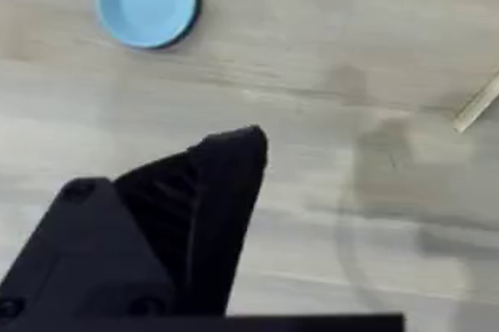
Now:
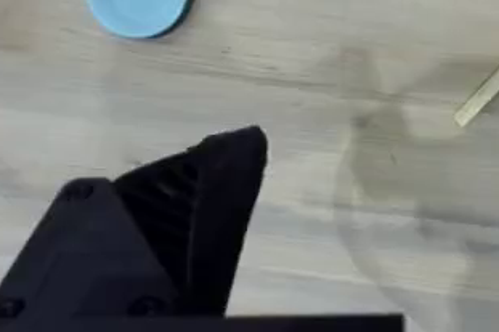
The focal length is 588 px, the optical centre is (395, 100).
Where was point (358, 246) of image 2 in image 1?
[359, 251]
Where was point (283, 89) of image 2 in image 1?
[286, 96]
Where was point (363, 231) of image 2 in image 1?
[364, 237]
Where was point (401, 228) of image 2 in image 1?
[402, 233]
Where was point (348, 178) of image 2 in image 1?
[350, 184]
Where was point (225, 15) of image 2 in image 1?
[230, 25]
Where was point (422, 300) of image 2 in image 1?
[421, 305]
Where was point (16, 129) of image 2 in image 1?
[25, 136]
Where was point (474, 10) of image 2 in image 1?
[471, 20]
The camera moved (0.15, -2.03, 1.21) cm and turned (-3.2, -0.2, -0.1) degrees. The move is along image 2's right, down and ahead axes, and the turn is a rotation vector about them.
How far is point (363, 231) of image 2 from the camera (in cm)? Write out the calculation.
Match in image 1: (364, 237)
Lens distortion: small
Corrected for the turn = (364, 237) rotated by (3.2, 0.2, 0.1) degrees = (366, 203)
Shift in y = 203 - 231 = -28 px
Pixels from centre = 203 - 100 = 103 px
Depth = (focal length × move down - pixels from centre × move ahead) / shift = (588 × (-2.03) - 103 × 1.21) / (-28) = (-1193.64 - 124.63) / (-28) = -1318.27 / (-28) = 47.1 cm
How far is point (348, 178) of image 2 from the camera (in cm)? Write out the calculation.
Match in image 1: (350, 184)
Lens distortion: small
Corrected for the turn = (350, 184) rotated by (3.2, 0.2, 0.1) degrees = (352, 151)
Shift in y = 151 - 178 = -27 px
Pixels from centre = 151 - 100 = 51 px
Depth = (focal length × move down - pixels from centre × move ahead) / shift = (588 × (-2.03) - 51 × 1.21) / (-27) = (-1193.64 - 61.71) / (-27) = -1255.35 / (-27) = 46.5 cm
